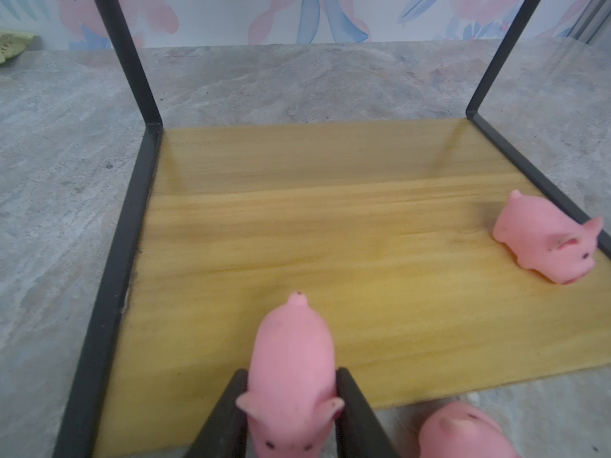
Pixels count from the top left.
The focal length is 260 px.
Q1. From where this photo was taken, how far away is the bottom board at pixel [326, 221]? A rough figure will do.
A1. 6 inches

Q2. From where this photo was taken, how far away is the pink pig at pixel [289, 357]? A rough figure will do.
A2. 3 inches

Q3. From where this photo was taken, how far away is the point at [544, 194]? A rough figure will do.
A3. 8 inches

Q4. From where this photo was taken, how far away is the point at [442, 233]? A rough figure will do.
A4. 6 inches

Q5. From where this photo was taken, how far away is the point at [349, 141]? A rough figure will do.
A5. 8 inches

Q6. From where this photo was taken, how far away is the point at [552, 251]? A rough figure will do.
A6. 5 inches

